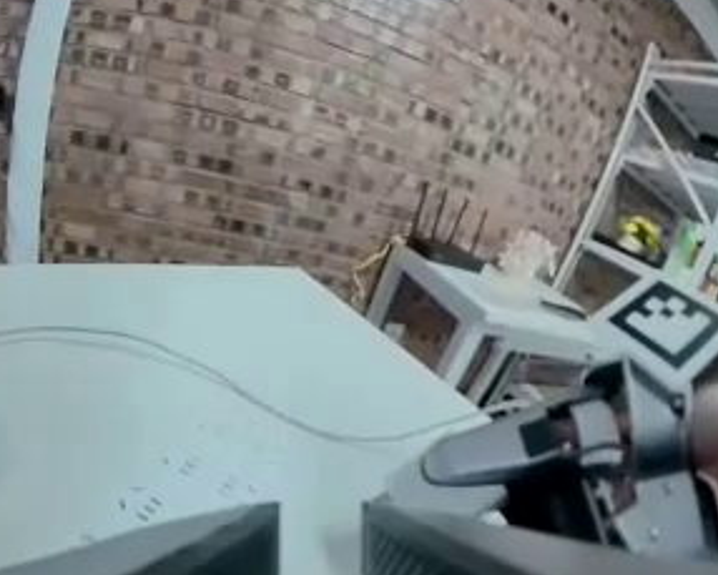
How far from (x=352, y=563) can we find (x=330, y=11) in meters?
1.31

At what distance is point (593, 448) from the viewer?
164 millimetres

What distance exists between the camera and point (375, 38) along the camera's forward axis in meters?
1.10

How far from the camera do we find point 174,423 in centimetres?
27.4

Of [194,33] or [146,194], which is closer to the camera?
[194,33]

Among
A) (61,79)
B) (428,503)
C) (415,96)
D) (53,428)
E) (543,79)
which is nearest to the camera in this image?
(428,503)

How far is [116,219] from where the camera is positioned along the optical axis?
104.8 centimetres

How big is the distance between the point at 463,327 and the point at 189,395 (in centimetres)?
79.1

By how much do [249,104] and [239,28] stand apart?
227 mm

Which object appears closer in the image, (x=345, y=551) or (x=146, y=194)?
(x=345, y=551)

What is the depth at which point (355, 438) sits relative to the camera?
33.6 centimetres

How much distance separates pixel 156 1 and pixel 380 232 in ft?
3.39

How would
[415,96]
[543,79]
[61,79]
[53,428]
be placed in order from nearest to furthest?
1. [53,428]
2. [61,79]
3. [415,96]
4. [543,79]

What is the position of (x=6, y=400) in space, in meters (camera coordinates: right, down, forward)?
(-0.277, 0.086, 0.213)

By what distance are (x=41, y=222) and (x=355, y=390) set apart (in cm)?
119.2

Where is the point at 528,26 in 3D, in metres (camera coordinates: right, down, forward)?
(0.649, -0.969, 1.238)

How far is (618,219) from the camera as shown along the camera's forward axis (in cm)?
177.1

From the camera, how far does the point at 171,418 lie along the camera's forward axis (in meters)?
0.28

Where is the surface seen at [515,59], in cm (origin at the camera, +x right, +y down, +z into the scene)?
(59.3, -84.2, 127.4)

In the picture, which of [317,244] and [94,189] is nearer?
[94,189]

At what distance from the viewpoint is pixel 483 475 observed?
0.594ft

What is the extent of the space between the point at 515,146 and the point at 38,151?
160.6 cm

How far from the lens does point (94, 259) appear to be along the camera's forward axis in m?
1.06
